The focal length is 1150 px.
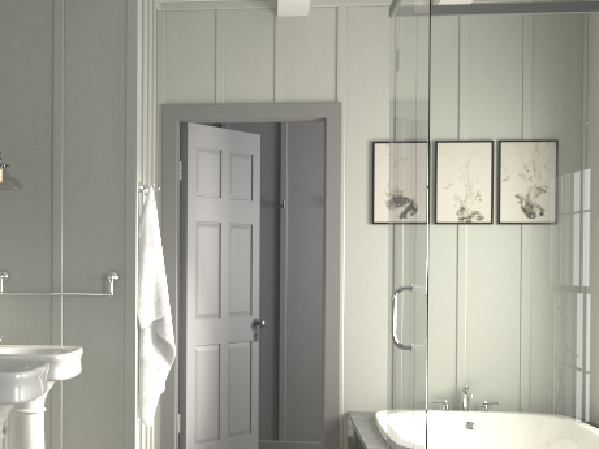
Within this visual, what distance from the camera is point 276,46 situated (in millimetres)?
6614

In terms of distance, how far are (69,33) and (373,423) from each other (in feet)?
8.30

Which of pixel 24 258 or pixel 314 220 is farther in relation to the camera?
pixel 314 220

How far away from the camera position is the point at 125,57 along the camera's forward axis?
5.57 m

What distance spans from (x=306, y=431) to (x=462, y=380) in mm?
4272

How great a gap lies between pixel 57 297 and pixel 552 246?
265 cm

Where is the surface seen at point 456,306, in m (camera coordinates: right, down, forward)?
(0.48, 0.26, 3.71)

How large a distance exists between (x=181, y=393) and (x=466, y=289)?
321 cm

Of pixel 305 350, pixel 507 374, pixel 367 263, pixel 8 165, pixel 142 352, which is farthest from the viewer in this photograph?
pixel 305 350

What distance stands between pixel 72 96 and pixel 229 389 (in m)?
2.28

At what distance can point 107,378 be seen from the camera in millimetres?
5514

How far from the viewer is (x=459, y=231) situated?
372 cm

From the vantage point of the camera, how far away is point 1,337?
217 inches

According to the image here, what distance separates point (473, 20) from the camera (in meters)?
3.74

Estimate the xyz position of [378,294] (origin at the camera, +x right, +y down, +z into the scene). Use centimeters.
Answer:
(43, 40, 658)

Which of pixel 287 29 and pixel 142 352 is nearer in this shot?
pixel 142 352

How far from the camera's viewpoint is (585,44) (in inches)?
147

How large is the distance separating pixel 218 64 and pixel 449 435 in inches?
135

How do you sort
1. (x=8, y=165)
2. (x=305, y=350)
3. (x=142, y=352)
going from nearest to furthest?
(x=8, y=165) → (x=142, y=352) → (x=305, y=350)

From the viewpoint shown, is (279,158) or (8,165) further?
(279,158)

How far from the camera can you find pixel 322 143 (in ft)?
26.0

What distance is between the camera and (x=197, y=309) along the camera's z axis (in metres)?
6.69

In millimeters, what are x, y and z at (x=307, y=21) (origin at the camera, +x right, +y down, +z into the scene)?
(39, -1140, 6630)
